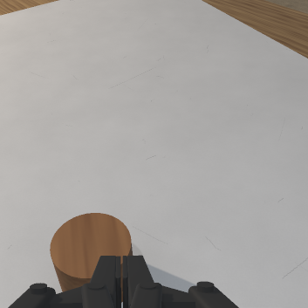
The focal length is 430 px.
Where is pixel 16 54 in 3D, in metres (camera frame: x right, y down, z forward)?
(-0.135, -0.098, 0.418)

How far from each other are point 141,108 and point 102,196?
9.7 cm

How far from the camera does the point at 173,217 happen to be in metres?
0.251

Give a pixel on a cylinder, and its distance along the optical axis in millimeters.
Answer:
(86, 247), 200 millimeters

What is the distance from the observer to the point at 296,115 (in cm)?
32.2

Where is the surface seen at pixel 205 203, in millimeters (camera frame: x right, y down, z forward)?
(30, 30, 259)

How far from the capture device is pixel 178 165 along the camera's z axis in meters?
0.286

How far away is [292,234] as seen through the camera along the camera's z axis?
24.0 centimetres

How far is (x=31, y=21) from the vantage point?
477 millimetres

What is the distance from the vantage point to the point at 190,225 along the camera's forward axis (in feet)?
0.807

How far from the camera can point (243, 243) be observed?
0.773 feet

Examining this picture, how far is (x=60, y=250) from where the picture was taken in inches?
7.83
